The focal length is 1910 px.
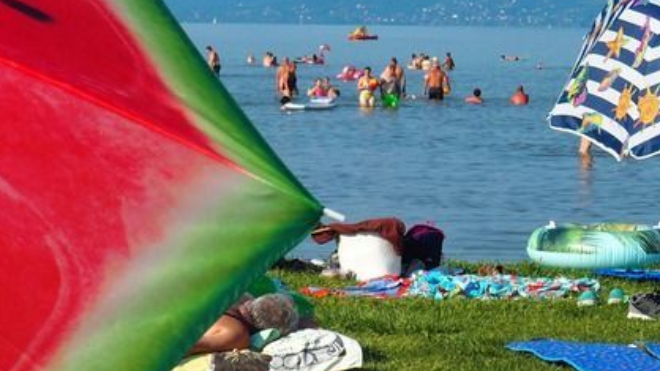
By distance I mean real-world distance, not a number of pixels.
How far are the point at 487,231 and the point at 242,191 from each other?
19.0 meters

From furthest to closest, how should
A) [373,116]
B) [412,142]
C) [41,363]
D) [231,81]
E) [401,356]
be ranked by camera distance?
[231,81]
[373,116]
[412,142]
[401,356]
[41,363]

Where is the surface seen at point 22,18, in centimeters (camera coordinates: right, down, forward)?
(-55, -30, 346)

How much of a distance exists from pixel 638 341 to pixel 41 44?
812cm

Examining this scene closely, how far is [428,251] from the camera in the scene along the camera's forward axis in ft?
51.0

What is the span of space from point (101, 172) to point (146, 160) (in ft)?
0.30

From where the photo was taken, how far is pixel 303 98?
2339 inches

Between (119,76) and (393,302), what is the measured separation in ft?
30.9

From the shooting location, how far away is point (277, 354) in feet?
30.7

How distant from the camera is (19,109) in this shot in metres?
3.19

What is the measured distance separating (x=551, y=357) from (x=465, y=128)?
34.7 meters

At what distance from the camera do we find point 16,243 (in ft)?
9.84

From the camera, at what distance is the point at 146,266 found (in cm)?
307

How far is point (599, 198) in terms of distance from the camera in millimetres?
27188

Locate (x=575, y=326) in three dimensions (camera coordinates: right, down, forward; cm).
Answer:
(152, 87, 1180)

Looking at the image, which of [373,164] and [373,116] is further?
[373,116]

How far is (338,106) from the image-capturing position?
5416 cm

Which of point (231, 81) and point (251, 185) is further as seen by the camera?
point (231, 81)

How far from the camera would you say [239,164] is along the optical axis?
335cm

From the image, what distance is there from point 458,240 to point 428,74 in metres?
38.3

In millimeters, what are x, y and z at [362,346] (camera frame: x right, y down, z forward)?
(180, 894, 10600)

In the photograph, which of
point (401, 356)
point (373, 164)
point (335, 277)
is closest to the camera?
point (401, 356)

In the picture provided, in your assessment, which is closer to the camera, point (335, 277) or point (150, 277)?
point (150, 277)
